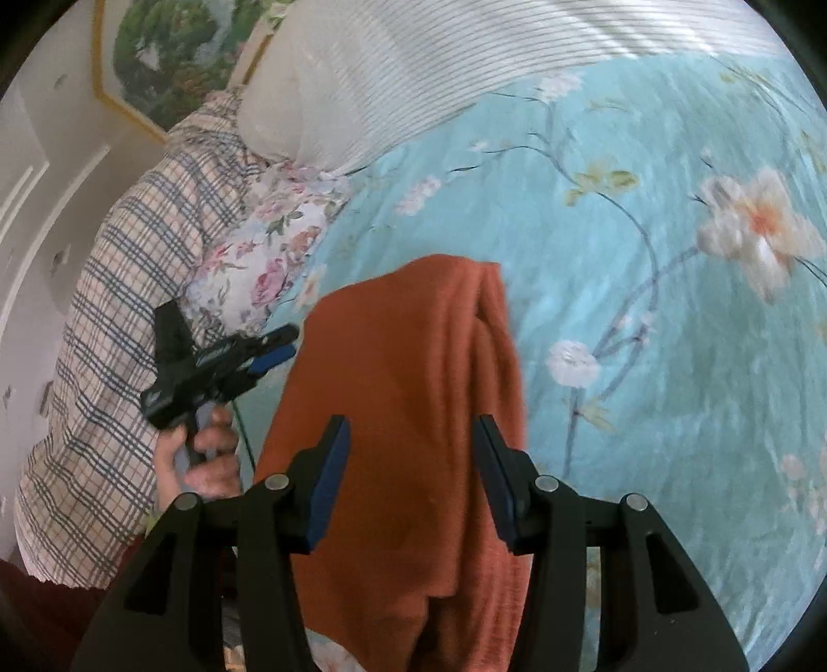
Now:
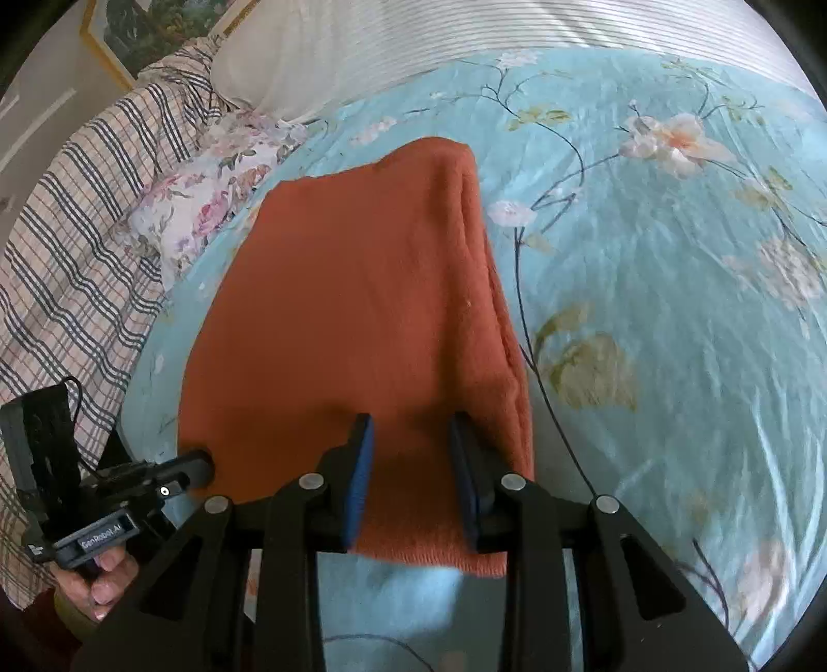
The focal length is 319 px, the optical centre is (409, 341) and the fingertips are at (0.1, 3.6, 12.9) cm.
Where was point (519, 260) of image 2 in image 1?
[573, 439]
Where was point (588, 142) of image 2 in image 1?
[661, 225]
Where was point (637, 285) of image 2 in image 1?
[682, 499]
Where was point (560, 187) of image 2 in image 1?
[630, 313]
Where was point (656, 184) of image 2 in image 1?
[738, 314]
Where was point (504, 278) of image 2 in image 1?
[551, 461]
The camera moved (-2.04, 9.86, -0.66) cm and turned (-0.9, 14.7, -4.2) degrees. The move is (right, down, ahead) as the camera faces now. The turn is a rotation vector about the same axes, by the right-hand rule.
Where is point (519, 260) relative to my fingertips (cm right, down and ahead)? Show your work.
Match in image 1: (573, 439)
Lens distortion: too large to triangulate
Estimated depth ≈ 16.8 cm
Right of the camera ≈ 6.1 cm
Down from the camera ≈ -4.6 cm
From the fingertips = (right, down, depth) - fingertips = (6.1, -4.6, 16.8) - (0.1, 3.6, 12.9) = (6.0, -8.2, 3.9) cm
Would the fingertips close on that exact spot? no
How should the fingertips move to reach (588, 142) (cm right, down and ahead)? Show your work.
Match in image 1: (661, 225)
Lens distortion: too large to triangulate
Estimated depth ≈ 19.8 cm
Right of the camera ≈ 15.0 cm
Down from the camera ≈ -16.7 cm
From the fingertips = (right, down, depth) - fingertips = (15.0, -16.7, 19.8) - (0.1, 3.6, 12.9) = (14.9, -20.3, 6.9) cm
Would the fingertips close on that exact spot? no
